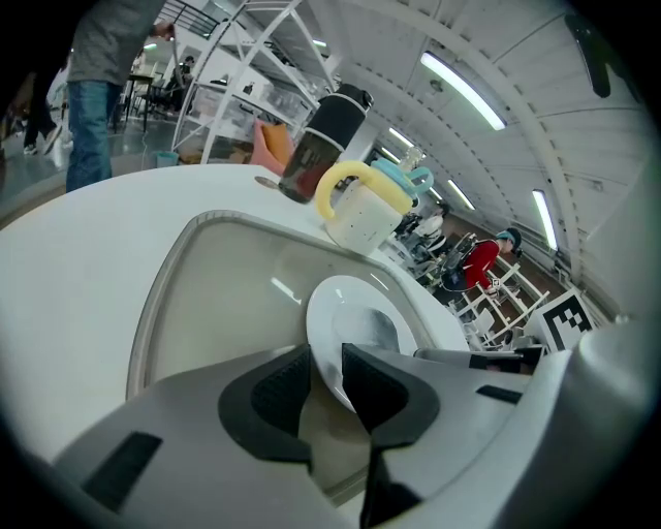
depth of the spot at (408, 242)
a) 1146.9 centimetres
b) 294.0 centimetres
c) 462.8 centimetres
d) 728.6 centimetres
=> b
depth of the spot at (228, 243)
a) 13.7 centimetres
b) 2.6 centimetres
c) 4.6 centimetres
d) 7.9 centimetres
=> a
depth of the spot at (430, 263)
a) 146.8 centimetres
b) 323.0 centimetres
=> b
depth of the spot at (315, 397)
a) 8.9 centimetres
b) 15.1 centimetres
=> a
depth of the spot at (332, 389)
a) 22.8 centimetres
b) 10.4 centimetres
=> b
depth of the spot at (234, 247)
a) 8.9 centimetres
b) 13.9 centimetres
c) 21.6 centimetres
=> b
